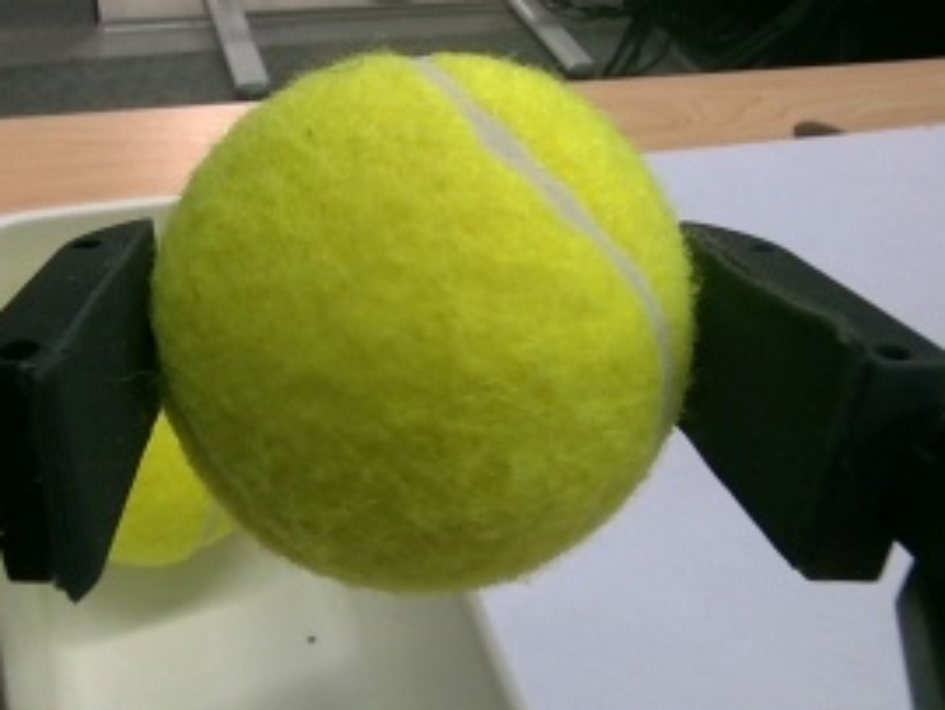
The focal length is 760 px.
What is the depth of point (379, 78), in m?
0.071
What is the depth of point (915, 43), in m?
1.350
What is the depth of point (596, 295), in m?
0.065
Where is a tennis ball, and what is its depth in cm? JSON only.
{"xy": [421, 288], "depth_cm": 6.2}
